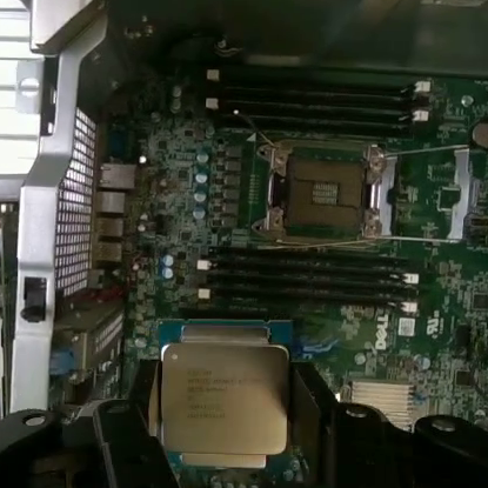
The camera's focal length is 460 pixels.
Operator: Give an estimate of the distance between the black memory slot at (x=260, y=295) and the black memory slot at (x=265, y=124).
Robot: approx. 128 mm
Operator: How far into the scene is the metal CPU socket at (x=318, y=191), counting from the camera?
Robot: approx. 344 mm
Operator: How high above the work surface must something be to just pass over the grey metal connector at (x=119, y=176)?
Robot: approx. 41 mm
